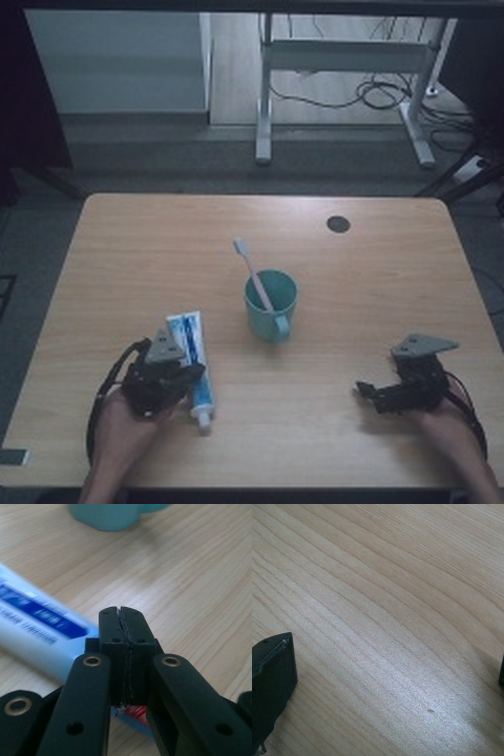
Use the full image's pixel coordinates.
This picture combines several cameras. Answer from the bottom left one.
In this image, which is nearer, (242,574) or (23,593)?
(23,593)

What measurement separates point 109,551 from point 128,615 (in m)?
0.10

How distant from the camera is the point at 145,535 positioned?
21.2 centimetres

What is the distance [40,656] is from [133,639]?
59 millimetres

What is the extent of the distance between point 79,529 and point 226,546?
0.14 m

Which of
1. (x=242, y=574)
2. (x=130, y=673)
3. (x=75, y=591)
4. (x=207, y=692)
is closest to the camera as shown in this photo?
(x=207, y=692)

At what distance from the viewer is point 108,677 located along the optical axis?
2.72 inches

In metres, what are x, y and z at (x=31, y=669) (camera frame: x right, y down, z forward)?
(-0.059, 0.025, 0.138)

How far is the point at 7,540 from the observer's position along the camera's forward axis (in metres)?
0.18

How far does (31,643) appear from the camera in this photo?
119mm

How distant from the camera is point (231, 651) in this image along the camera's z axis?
17.2 cm

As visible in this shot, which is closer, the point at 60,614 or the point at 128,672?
the point at 128,672

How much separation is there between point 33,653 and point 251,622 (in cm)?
16.4

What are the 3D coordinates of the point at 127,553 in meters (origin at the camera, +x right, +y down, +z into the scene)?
(0.001, -0.065, 0.197)

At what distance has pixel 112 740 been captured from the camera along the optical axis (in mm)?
129

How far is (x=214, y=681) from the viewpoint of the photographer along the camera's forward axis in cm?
15.8

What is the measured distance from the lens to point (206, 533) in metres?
0.23

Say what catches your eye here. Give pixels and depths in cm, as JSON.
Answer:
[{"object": "teal cup", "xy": [104, 515], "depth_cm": 18.9}]
